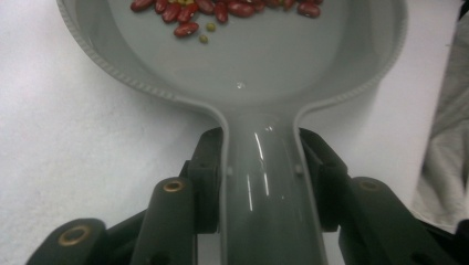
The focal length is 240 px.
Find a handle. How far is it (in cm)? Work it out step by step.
Position in the image: (271, 230)
Opposite edges: (221, 189), (311, 189)
Size in the image = 311 − 221 = 90 px
True size ≈ 2.8 cm
Distance = focal length × true size ÷ size in the image = 240 × 2.8 ÷ 90 = 7.5 cm
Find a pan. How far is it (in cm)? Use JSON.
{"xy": [282, 63], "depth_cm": 13.6}
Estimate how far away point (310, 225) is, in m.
0.07
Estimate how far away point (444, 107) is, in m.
0.27
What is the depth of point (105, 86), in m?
0.12
